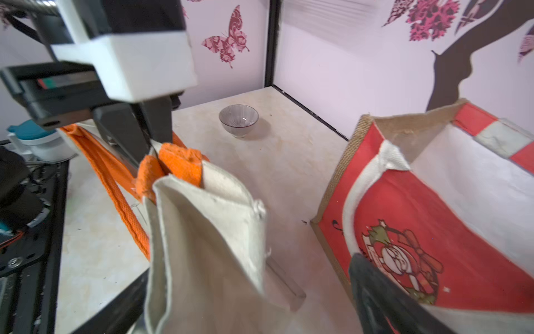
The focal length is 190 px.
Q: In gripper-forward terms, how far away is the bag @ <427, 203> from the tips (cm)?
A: 7.9 cm from the fingertips.
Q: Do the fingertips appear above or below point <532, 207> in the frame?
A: The fingertips appear below point <532, 207> in the frame.
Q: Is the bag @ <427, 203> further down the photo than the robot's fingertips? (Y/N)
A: N.
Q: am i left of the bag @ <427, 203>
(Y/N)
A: Y
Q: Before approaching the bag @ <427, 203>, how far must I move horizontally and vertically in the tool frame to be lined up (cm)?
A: The gripper should go 15.6 cm to the right and 2.4 cm down.
